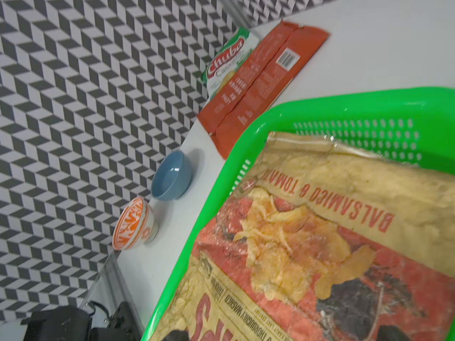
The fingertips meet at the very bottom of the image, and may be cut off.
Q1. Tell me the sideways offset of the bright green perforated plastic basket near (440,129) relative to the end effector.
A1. right 13.0cm

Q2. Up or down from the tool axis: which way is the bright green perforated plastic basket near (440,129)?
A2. up

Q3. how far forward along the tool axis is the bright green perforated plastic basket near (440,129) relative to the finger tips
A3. 12.6cm

